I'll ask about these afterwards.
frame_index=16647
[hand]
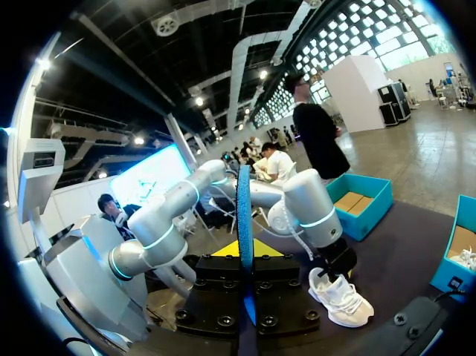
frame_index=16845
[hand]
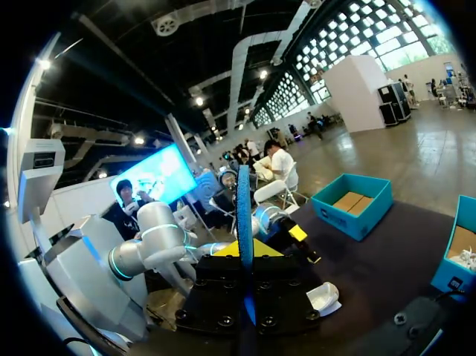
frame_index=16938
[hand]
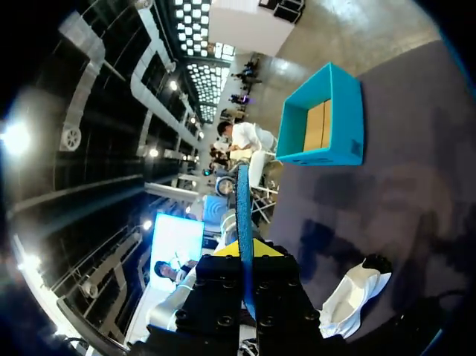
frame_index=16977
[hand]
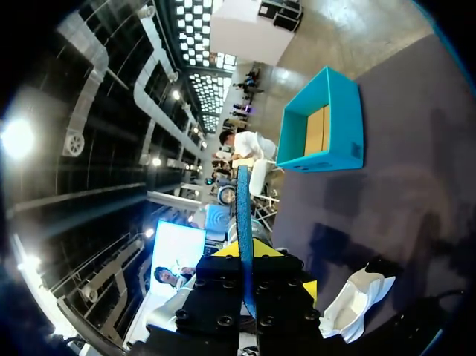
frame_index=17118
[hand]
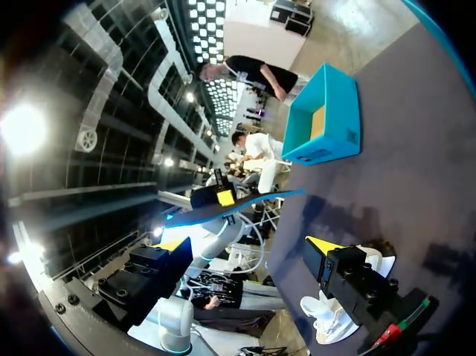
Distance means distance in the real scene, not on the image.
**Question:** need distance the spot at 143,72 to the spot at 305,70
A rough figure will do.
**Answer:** Around 4.6 metres.

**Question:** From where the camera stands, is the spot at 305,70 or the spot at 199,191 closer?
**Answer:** That's the spot at 199,191.

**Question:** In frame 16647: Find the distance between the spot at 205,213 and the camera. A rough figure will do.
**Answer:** Maybe 3.6 metres.

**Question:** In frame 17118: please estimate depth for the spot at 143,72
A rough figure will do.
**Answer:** Estimated at 3.0 metres.

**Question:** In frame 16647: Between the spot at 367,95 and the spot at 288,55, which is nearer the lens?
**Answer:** The spot at 367,95 is nearer.

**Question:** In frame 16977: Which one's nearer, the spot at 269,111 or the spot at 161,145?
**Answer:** Closer: the spot at 269,111

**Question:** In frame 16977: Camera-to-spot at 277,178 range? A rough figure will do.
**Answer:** I'd say 2.9 metres.

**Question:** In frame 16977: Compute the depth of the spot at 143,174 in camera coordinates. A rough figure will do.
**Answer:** Approximately 5.3 metres.

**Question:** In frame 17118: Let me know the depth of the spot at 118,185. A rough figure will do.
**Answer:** It's 3.8 metres away.

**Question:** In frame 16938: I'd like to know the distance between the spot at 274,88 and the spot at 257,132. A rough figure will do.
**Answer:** Estimated: 2.8 metres.

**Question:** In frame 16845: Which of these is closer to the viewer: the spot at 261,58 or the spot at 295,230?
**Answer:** That's the spot at 295,230.

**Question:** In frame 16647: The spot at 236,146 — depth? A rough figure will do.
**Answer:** 7.0 metres, roughly.

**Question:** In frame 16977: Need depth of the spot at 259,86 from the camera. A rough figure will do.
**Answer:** Close to 6.2 metres.

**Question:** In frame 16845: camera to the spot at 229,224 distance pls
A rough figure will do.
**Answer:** The spot at 229,224 sits about 3.4 metres away.

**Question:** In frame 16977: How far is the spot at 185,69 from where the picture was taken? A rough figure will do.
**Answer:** 5.8 metres.

